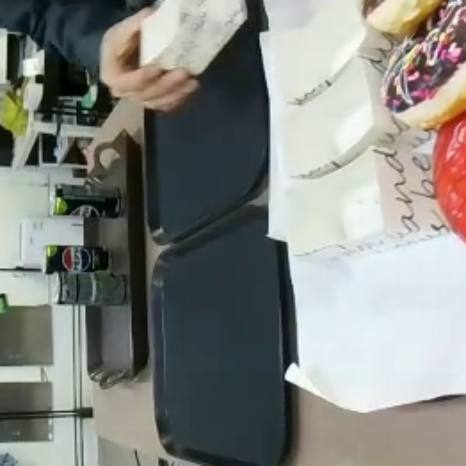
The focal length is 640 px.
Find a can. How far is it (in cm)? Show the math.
Location: (84, 201)
Opposite edges: (50, 199), (121, 203)
Span in the image = sqrt((121 - 50)**2 + (203 - 199)**2) = 71 px
Real span ~ 11.6 cm
Depth = focal length * real span / span in the image = 640 * 11.6 / 71 = 104.6 cm
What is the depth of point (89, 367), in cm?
122.0
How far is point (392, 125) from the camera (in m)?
0.37
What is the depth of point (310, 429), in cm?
53.1
